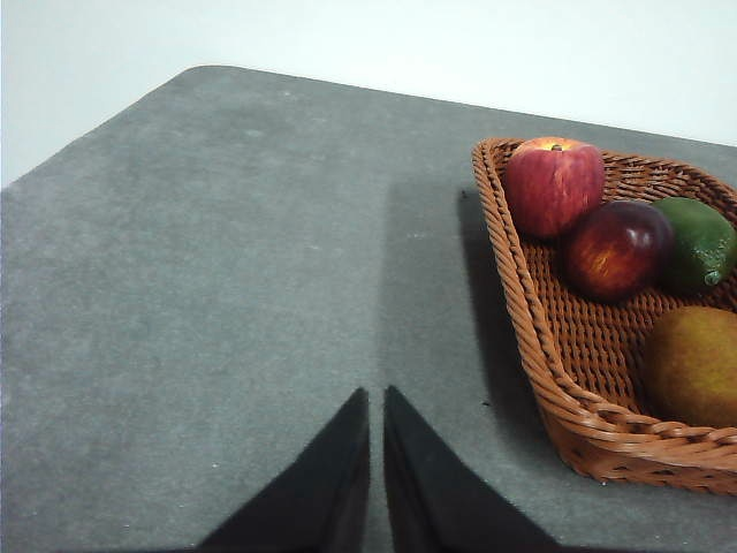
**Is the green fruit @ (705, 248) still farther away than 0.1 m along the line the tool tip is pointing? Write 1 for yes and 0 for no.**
1

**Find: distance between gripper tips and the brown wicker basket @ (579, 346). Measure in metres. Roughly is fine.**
0.21 m

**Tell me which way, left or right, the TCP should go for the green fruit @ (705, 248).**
right

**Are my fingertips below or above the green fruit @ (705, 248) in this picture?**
below

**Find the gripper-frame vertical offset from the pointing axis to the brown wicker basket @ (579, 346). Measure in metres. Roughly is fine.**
down 0.07 m

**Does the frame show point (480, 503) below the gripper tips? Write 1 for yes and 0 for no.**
1

